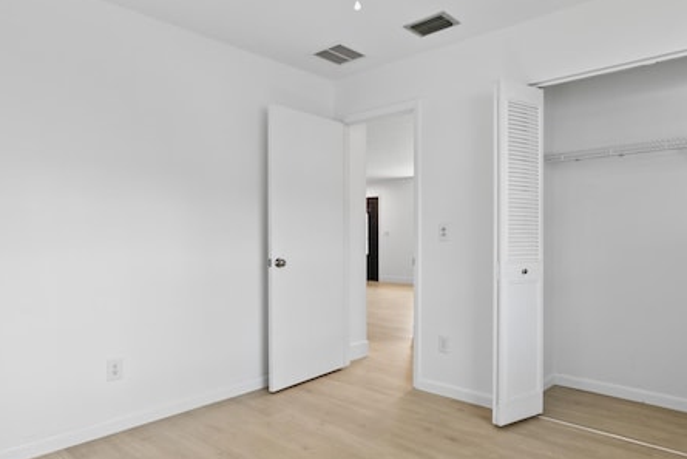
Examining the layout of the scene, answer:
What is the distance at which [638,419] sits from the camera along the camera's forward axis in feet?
9.03

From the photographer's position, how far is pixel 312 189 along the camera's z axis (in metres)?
3.84

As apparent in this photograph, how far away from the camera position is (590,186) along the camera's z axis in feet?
11.0

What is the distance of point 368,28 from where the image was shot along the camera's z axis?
10.5 feet

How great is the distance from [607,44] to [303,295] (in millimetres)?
2672

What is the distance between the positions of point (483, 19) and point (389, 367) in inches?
111

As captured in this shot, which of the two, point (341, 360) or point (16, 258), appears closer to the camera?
point (16, 258)

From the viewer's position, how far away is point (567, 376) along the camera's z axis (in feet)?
11.3

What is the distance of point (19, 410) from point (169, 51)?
2255 mm

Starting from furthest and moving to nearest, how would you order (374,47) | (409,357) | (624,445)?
(409,357), (374,47), (624,445)

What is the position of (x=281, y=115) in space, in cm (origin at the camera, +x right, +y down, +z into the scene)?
(-44, -84, 362)

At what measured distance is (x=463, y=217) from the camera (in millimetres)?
3320

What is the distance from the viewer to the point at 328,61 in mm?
3807

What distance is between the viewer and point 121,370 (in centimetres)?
297

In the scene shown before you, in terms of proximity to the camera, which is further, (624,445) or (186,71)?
(186,71)

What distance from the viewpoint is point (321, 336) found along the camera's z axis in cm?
387

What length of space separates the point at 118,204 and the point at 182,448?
1.46 metres

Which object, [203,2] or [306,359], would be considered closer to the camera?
[203,2]

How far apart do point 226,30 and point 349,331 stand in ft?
8.38

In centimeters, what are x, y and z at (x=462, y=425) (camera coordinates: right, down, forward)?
(74, 122, 281)

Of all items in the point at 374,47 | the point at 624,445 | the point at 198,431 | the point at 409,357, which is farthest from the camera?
the point at 409,357

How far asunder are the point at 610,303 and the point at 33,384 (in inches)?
143

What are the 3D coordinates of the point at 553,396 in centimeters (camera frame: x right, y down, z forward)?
(153, 121, 324)
